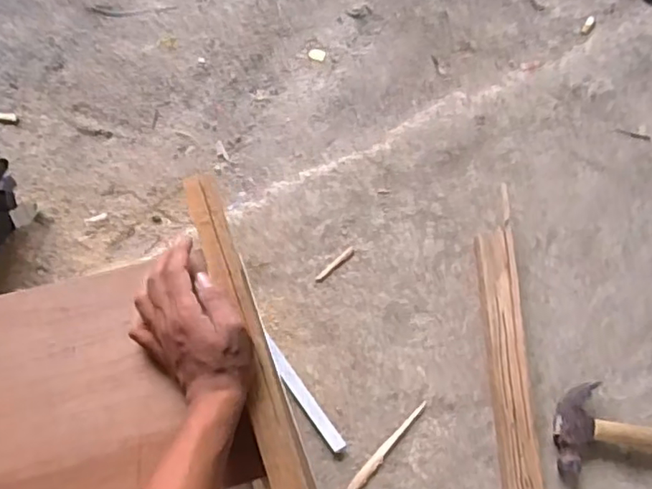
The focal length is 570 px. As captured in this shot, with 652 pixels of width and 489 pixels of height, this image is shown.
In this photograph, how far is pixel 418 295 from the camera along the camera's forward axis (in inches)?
31.54

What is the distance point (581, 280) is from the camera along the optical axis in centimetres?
84.4

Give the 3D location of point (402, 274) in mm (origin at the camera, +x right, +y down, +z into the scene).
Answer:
(106, 47, 805)

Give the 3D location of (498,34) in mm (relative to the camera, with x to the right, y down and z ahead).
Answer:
(262, -313, 940)

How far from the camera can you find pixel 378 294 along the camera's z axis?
79.1 cm

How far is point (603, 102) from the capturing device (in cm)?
92.3

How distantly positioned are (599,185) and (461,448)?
0.443 meters

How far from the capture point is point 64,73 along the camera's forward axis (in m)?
0.826

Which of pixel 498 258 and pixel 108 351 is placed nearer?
pixel 108 351

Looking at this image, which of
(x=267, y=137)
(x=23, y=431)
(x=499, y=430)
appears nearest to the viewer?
(x=23, y=431)

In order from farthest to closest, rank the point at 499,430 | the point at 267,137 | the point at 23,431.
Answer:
the point at 267,137 → the point at 499,430 → the point at 23,431

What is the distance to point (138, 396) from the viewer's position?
502 mm

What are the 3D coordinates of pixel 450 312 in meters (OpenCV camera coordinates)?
(0.172, 0.100, 0.801)

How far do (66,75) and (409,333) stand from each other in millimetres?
596

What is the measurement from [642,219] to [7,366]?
2.818ft

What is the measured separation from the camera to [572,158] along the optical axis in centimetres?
88.7

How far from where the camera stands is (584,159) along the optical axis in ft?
2.921

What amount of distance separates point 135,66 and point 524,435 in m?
0.736

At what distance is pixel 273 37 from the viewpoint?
2.907 ft

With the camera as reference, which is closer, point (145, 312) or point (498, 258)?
point (145, 312)

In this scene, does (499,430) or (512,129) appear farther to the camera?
(512,129)

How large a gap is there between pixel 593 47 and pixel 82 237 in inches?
31.81

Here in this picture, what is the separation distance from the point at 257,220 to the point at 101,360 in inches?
13.11
